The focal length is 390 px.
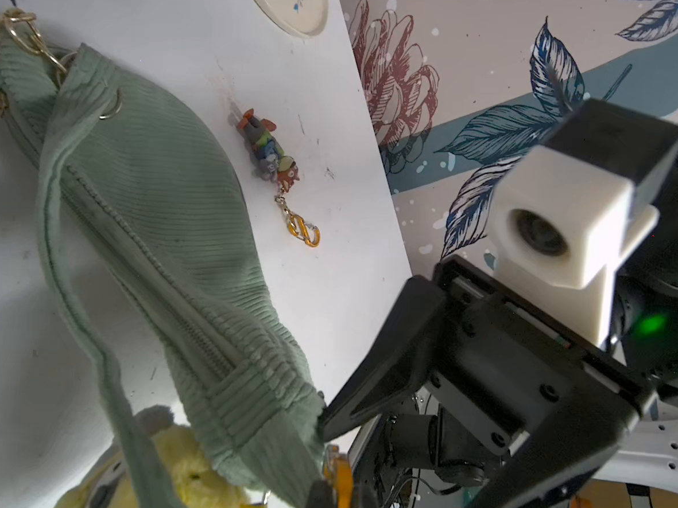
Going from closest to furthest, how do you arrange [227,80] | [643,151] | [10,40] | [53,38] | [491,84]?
[643,151]
[10,40]
[53,38]
[227,80]
[491,84]

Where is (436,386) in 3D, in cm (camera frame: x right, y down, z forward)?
(5.4, 6.9, 21.0)

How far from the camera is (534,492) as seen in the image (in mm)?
125

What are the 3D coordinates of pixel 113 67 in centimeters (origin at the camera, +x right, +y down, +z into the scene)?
(-12.9, -9.9, 23.1)

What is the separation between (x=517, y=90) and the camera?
0.614 m

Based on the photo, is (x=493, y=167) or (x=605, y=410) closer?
(x=605, y=410)

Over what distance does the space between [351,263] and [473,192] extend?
303 millimetres

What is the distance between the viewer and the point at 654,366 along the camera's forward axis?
217 millimetres

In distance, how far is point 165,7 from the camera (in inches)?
12.60

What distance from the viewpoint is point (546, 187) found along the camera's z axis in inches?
4.48

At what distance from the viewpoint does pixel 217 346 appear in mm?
147

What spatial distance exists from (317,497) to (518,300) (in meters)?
0.129

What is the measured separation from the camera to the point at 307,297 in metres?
0.416

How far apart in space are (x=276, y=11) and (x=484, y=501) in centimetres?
46.9

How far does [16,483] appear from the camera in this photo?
0.598ft

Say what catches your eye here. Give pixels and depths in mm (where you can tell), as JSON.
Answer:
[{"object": "strap", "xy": [75, 314]}, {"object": "small figure keychain", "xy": [274, 166], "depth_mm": 384}, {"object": "sage-green ribbed bag", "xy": [157, 213]}, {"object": "orange carabiner", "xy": [340, 475], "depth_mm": 92}]

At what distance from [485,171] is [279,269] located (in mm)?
447

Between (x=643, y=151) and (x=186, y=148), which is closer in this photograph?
(x=643, y=151)
